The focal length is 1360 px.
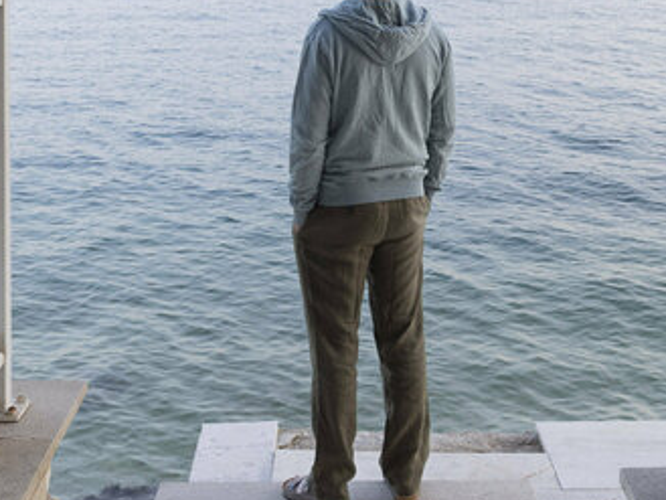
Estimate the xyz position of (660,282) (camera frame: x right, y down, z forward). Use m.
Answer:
(2.68, 0.26, 11.00)

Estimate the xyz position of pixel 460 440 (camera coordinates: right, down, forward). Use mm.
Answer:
(498, 743, 5305)

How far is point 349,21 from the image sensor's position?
3.06m

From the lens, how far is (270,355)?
9.29 m

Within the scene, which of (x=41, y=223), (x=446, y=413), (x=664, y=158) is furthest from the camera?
(x=664, y=158)

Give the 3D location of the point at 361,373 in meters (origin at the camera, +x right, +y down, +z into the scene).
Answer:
(0.18, 0.80, 8.79)

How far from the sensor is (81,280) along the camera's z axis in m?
11.5

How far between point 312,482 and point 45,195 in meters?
12.0

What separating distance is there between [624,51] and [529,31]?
9.02 ft

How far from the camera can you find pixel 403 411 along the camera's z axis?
351 centimetres

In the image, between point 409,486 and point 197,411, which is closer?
point 409,486

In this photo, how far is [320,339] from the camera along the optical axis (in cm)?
330

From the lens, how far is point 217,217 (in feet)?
45.2

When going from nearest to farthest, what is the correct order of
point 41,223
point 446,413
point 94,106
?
point 446,413, point 41,223, point 94,106

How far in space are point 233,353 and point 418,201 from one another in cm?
614

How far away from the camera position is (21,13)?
99.3 ft

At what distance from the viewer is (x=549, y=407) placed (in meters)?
8.10

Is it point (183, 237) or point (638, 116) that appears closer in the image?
point (183, 237)

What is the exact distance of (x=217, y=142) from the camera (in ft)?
58.4

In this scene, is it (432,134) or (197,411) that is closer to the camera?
(432,134)

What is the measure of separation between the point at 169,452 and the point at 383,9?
4677 millimetres

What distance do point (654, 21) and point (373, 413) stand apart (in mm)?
24028

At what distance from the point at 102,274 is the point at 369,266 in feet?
27.9
